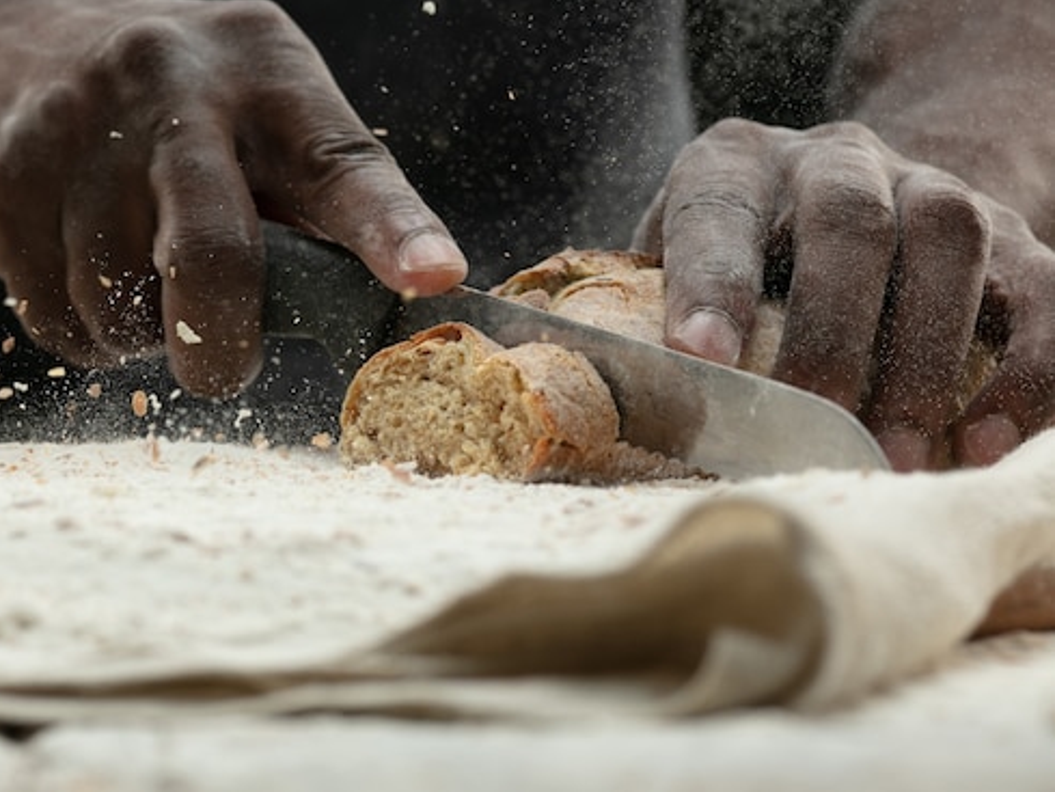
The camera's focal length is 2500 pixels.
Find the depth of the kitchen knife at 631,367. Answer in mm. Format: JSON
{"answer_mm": 681}
